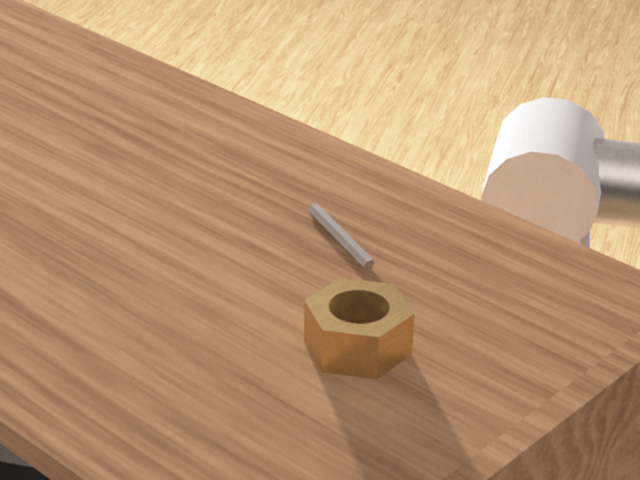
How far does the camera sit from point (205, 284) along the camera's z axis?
0.541 m

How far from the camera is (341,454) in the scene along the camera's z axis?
460mm

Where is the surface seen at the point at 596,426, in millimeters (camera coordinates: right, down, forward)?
(91, 61, 497)

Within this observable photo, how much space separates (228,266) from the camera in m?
0.551

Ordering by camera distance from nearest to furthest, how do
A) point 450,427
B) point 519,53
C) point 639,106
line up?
point 450,427, point 639,106, point 519,53

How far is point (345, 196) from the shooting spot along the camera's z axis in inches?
23.51

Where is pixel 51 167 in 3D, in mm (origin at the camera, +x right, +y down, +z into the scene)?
(-109, -29, 614)

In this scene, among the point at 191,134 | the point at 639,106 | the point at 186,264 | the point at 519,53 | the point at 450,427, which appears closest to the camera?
the point at 450,427

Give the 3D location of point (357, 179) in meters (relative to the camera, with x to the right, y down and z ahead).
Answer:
(0.015, -0.024, 0.609)

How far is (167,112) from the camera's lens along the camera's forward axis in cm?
65.8

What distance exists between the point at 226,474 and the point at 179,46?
3.495 meters

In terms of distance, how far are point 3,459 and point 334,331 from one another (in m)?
0.243

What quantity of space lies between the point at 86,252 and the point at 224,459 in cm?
13.1

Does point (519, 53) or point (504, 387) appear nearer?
point (504, 387)

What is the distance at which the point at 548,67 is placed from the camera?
3.812m

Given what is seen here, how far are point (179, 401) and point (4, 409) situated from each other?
5.5cm

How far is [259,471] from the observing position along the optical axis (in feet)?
1.486

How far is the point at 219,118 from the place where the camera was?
654mm

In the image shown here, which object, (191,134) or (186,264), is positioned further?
(191,134)

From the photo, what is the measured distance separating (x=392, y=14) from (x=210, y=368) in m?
3.658

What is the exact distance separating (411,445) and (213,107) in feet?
0.802

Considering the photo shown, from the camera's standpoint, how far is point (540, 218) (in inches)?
39.06

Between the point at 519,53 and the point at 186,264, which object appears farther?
the point at 519,53
